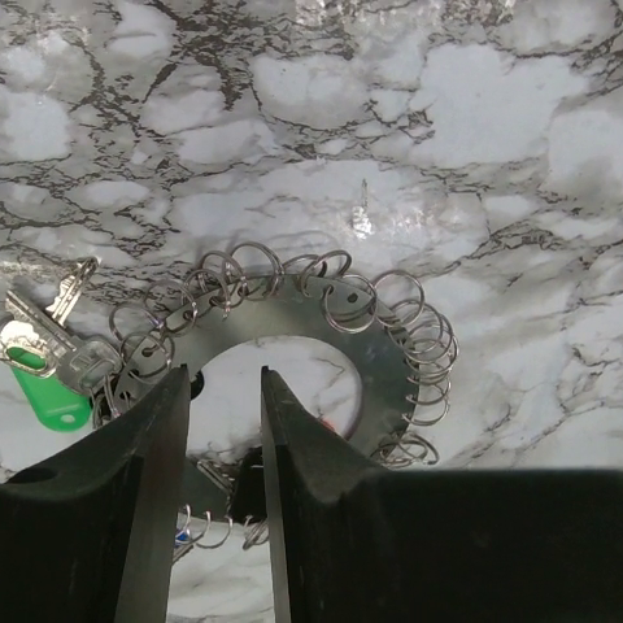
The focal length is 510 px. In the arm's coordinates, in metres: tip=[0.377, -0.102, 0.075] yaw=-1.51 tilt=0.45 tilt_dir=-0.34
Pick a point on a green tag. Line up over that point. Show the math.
Green tag: pixel (62, 409)
Where the gripper would land: (205, 308)
Error right in the picture: about -0.061 m
Error up in the picture: about -0.043 m
Picture right, in the arm's axes = (cos(yaw), sin(yaw)) = (cos(-1.51), sin(-1.51)) = (0.061, -0.998)
Picture up, in the arm's axes = (-sin(yaw), cos(yaw)) = (0.998, 0.061)
Move = error right * picture right + error up * picture up = -0.061 * (0.061, -0.998) + (-0.043) * (0.998, 0.061) = (-0.047, 0.058) m
Goal = tip + move = (0.377, -0.102) + (-0.047, 0.058) = (0.330, -0.044) m
Length of the move = sqrt((-0.047)^2 + 0.058^2) = 0.075 m
Lined up to begin with (within 0.02 m)? 0.075 >= 0.02, so no
